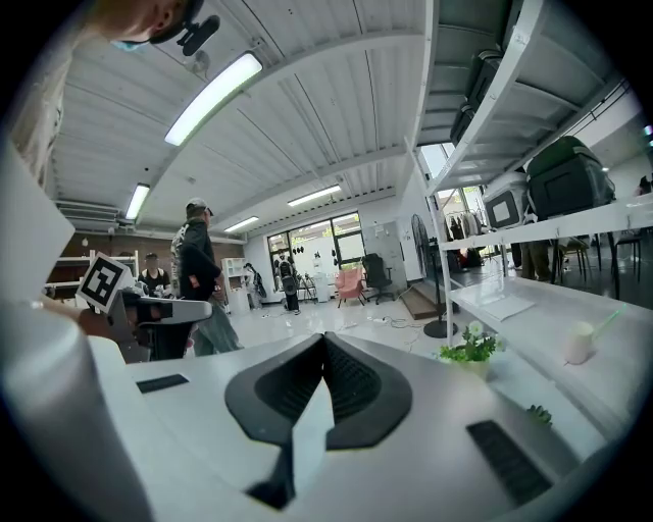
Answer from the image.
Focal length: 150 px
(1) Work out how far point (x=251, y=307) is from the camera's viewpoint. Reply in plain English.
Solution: I'd say 4.62 m.
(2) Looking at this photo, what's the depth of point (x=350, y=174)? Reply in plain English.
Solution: Around 3.08 m.
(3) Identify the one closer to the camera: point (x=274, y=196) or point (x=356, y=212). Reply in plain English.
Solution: It looks like point (x=274, y=196) is nearer.
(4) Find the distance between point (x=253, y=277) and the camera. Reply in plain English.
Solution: Roughly 4.61 m.
